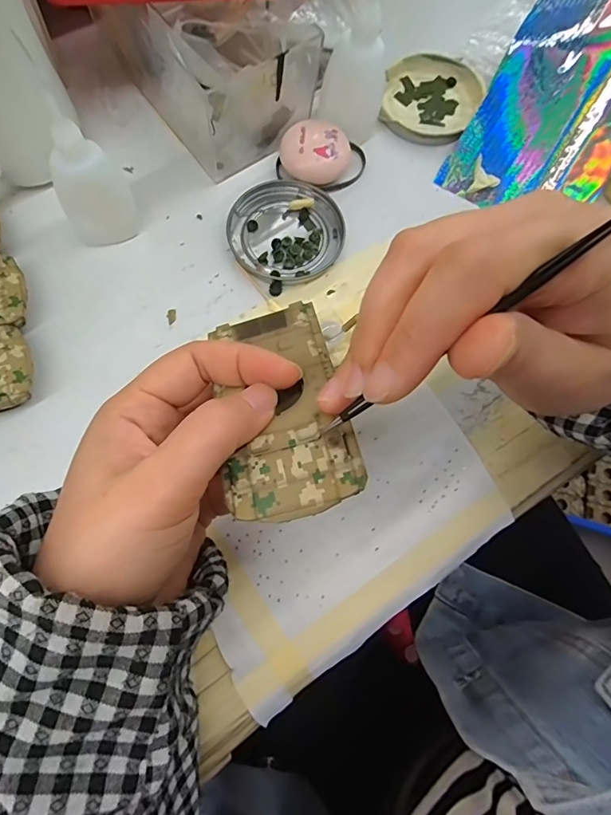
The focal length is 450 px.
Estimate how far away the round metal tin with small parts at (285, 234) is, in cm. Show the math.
Endpoints: (225, 232), (345, 232)
Physical size ≈ 8.3 cm
Size in the image = 345 - 225 = 120 px
Distance = focal length · physical size / size in the image = 450 · 8.3 / 120 = 31.1 cm
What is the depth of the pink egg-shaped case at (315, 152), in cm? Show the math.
Endpoints: (279, 152), (351, 152)
Physical size ≈ 5.1 cm
Size in the image = 351 - 279 = 72 px
Distance = focal length · physical size / size in the image = 450 · 5.1 / 72 = 31.9 cm
